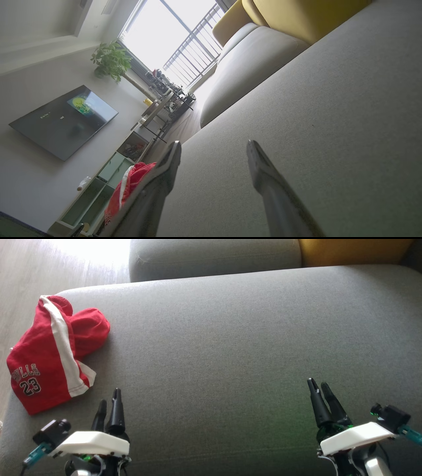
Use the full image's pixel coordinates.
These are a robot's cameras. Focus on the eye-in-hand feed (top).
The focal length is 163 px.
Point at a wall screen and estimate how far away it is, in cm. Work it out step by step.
Pixel: (63, 119)
Opposite edges: (49, 102), (85, 143)
Size in the image = sqrt((85 - 49)^2 + (143 - 102)^2) = 55 px
Actual size ≈ 77.9 cm
Distance from the camera = focal length * actual size / size in the image = 163 * 77.9 / 55 = 230.9 cm
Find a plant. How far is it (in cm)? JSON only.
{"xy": [110, 60], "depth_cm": 316.4}
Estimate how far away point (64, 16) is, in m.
2.642
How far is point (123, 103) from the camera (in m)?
3.314
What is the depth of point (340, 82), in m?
0.235
